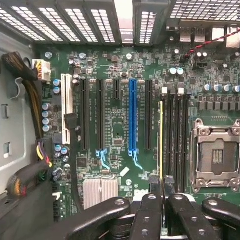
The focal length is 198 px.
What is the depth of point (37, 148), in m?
0.226
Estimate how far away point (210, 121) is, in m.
0.265
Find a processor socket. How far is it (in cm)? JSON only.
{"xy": [216, 154], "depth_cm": 26.8}
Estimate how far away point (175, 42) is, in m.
0.252
